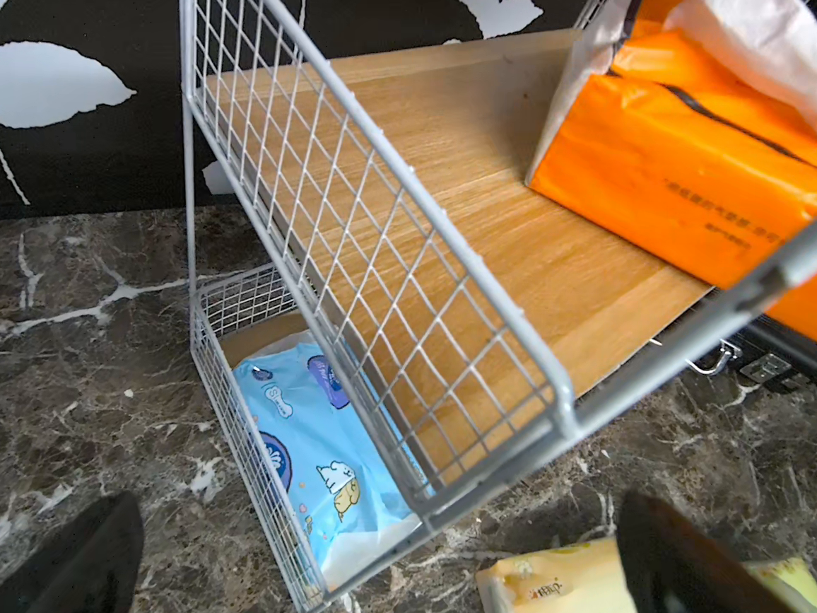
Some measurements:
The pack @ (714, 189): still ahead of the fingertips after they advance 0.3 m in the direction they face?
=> No
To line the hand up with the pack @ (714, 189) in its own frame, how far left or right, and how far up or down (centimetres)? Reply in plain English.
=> To line the gripper up with the pack @ (714, 189) in its own frame, it should move 13.1 cm right and 2.2 cm up.
